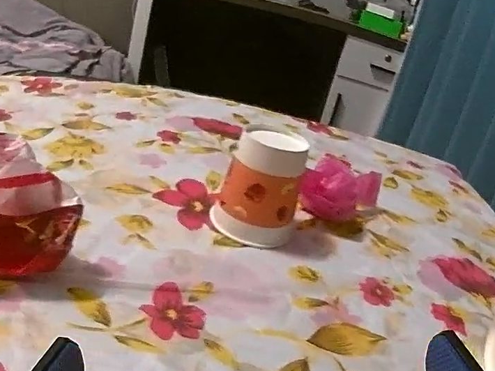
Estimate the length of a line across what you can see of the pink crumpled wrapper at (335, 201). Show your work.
True size ~ 5.6 cm
Opposite edges: (328, 221), (349, 164)
Apparent size = sqrt((349 - 328)**2 + (221 - 164)**2) = 61 px
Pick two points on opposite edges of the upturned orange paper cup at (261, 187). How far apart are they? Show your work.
True size ~ 5.9 cm
Opposite edges: (223, 180), (299, 195)
Apparent size = sqrt((299 - 223)**2 + (195 - 180)**2) = 77 px
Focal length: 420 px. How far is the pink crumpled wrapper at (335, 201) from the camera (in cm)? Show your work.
Depth = focal length * true size / apparent size = 420 * 5.6 / 61 = 38.6 cm
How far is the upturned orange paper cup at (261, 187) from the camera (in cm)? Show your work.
Depth = focal length * true size / apparent size = 420 * 5.9 / 77 = 32.2 cm
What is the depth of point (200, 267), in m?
0.291
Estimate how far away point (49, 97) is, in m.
0.499
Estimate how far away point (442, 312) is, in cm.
31.3
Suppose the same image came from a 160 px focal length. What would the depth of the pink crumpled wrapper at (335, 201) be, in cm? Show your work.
Depth = focal length * true size / apparent size = 160 * 5.6 / 61 = 14.7 cm
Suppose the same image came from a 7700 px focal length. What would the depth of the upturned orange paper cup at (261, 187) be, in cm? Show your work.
Depth = focal length * true size / apparent size = 7700 * 5.9 / 77 = 590.0 cm
